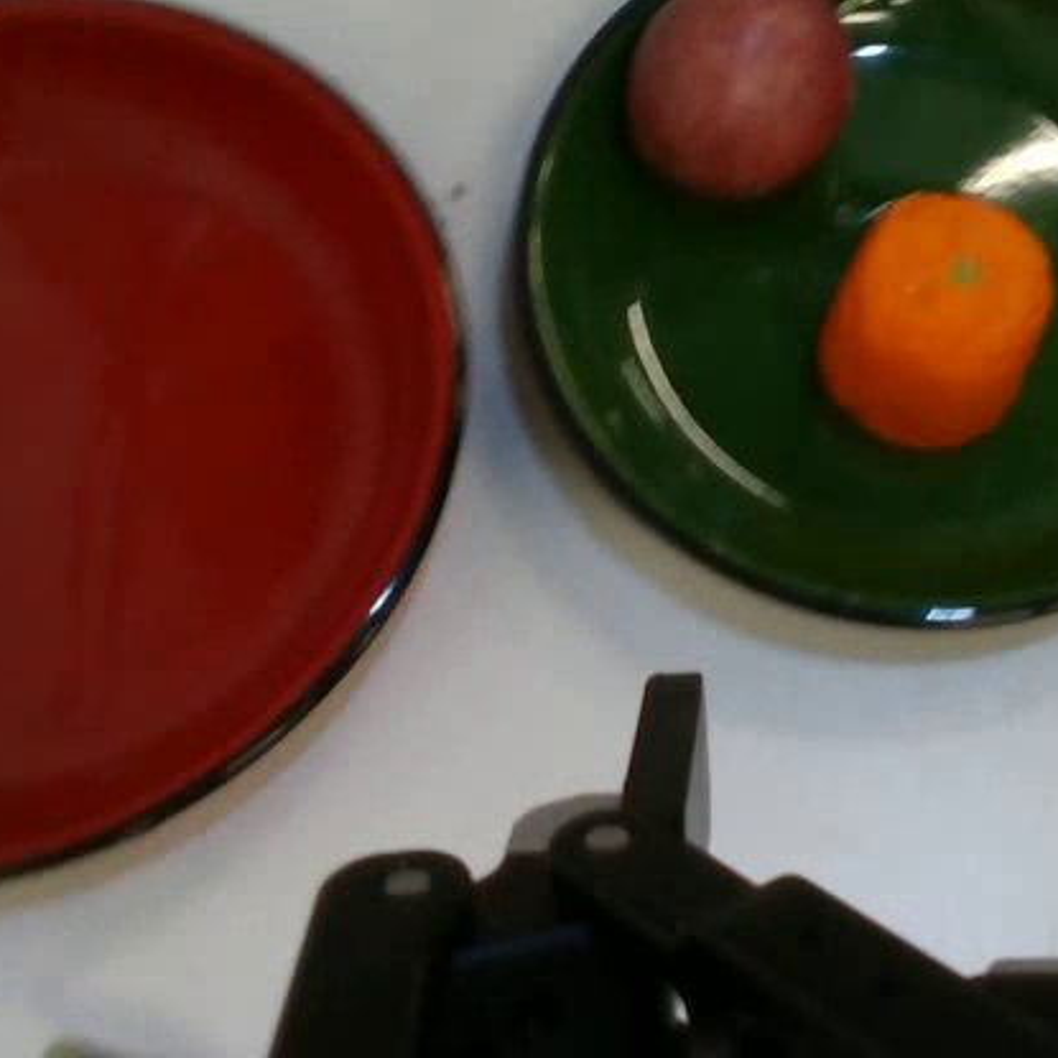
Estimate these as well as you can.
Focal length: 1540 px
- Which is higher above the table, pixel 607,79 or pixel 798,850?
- pixel 607,79
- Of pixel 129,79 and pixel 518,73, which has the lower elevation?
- pixel 518,73
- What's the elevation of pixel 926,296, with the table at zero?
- approx. 5.1cm
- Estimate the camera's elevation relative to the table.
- approx. 40.9cm
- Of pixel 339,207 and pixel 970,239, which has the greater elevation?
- pixel 970,239
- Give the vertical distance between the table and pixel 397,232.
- approx. 3.1cm
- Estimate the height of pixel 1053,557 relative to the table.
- approx. 1.9cm
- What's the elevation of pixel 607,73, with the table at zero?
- approx. 2.8cm
